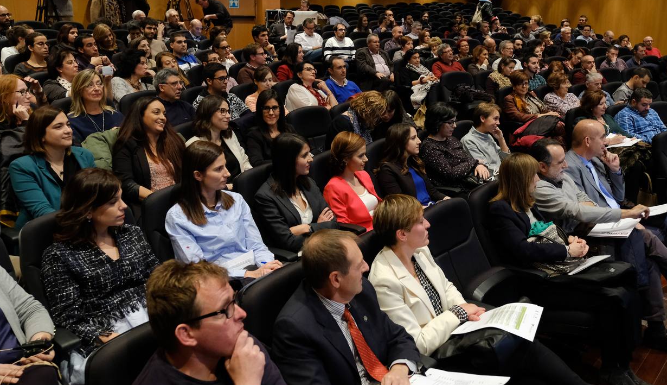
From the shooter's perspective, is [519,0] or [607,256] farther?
[519,0]

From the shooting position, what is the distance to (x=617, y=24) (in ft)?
42.1

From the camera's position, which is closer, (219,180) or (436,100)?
(219,180)

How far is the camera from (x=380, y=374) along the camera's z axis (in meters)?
1.73

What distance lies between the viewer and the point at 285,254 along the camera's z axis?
102 inches

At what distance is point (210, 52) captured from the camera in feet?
19.7

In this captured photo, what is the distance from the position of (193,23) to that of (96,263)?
23.4 ft

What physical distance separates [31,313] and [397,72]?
5.27m

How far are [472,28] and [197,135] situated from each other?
8.70 meters

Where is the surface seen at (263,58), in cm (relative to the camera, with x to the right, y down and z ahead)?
(-67, -129, 546)

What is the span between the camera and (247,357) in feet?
4.53

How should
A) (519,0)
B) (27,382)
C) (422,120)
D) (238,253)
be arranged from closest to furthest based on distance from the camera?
(27,382)
(238,253)
(422,120)
(519,0)

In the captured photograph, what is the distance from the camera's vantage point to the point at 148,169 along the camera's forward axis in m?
3.03

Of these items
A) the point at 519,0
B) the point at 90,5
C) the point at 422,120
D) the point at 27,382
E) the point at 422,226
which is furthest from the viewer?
the point at 519,0

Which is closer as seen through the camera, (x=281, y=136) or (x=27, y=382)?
(x=27, y=382)

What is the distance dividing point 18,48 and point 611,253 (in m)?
5.17

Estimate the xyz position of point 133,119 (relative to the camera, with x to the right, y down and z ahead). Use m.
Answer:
(-1.07, -0.39, 3.06)

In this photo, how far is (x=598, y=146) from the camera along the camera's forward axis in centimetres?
320

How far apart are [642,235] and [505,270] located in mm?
949

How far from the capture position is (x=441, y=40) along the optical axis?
8291mm

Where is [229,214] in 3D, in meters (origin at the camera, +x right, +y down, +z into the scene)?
(-0.46, 0.10, 2.51)

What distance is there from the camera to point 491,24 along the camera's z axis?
1172cm

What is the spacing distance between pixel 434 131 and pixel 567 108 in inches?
91.5
